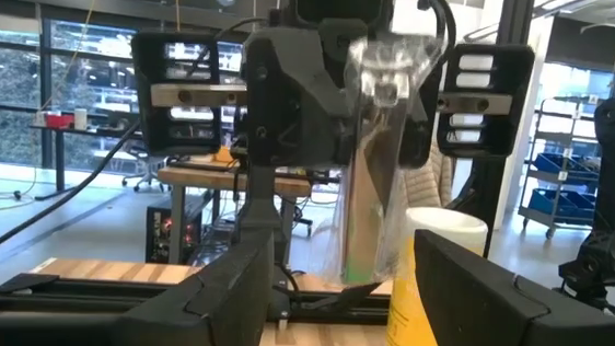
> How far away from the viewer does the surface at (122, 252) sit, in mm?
About 2734mm from the camera.
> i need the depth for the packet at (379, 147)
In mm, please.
It's roughly 102mm from the lens.
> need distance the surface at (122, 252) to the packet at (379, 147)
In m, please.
Approximately 3.065m.
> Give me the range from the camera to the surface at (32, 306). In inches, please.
Roughly 20.8in.
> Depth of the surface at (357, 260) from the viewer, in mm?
The surface at (357, 260) sits about 111mm away.
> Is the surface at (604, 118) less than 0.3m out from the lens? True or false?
false
